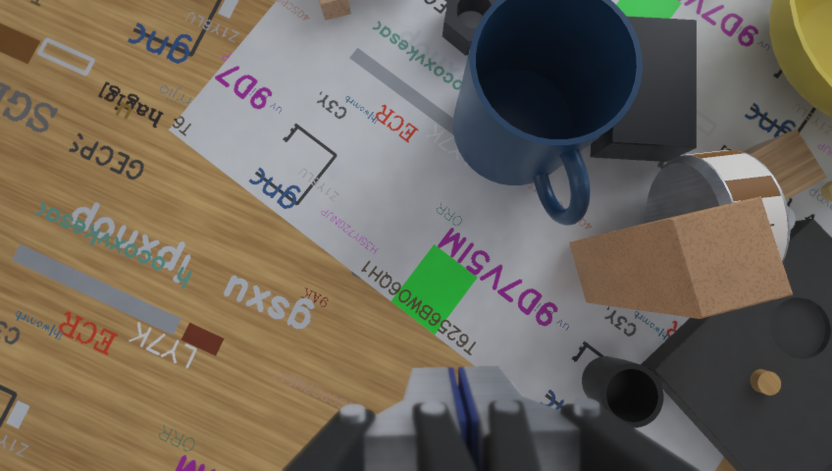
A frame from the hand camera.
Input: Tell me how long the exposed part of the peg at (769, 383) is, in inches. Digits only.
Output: 0.3
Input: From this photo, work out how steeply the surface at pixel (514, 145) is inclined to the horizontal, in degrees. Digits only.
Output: 90
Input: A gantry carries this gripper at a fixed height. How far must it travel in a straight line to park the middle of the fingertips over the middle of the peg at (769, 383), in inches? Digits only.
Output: 8.4
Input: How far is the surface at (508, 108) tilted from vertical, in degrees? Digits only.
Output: 90
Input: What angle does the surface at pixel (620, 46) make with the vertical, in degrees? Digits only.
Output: 0
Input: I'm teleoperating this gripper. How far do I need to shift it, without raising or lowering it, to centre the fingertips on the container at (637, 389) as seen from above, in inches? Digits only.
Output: 4.9
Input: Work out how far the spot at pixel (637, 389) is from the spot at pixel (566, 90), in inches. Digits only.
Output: 8.0
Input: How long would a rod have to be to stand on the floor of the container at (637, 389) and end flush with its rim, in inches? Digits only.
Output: 1.1
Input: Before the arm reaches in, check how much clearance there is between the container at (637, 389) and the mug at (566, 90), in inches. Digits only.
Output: 3.5
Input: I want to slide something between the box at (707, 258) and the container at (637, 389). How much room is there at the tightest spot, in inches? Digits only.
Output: 1.4
